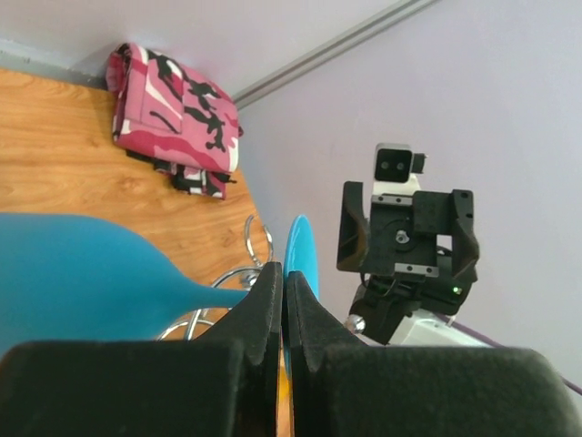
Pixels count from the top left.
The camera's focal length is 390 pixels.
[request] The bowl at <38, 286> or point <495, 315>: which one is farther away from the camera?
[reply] Point <495, 315>.
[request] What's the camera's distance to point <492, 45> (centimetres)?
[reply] 75.0 cm.
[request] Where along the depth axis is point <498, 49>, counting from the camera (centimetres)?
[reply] 74.6 cm.
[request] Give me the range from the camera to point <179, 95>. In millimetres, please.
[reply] 620 mm.
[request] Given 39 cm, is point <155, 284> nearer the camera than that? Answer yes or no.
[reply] Yes.
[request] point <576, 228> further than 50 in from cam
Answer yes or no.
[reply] No.
